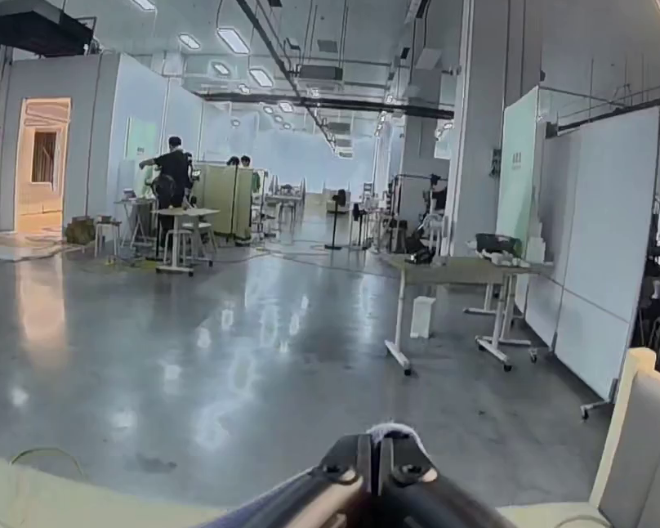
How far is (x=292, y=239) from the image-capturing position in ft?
22.252

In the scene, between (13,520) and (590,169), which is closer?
(13,520)

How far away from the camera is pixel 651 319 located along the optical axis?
9.574 ft

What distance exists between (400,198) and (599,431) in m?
4.895

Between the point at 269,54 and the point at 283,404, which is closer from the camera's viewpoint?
the point at 283,404

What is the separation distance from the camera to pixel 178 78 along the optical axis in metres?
7.002

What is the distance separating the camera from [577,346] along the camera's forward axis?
2875 mm

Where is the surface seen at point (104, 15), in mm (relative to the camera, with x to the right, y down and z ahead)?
(-3666, -3860, 6181)

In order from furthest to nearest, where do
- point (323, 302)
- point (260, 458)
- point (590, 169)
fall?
1. point (323, 302)
2. point (590, 169)
3. point (260, 458)

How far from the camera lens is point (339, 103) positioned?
6662 mm

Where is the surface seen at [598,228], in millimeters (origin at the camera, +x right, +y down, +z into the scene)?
(1753, -225, 2706)

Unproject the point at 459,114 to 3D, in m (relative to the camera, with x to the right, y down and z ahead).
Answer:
(1.652, -1.935, 5.630)

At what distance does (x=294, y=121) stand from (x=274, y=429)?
5507mm

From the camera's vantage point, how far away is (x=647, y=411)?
75.6cm

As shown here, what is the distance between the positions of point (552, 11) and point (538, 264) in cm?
440.8

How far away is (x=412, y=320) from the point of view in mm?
3655

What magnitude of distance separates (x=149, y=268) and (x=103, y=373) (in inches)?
121.08

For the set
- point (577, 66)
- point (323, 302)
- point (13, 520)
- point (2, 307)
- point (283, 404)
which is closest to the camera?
point (13, 520)

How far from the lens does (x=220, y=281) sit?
203.29 inches

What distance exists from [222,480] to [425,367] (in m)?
1.761

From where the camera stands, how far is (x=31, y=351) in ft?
8.870

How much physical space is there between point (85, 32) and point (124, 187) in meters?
2.573

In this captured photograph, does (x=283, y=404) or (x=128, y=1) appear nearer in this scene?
(x=283, y=404)
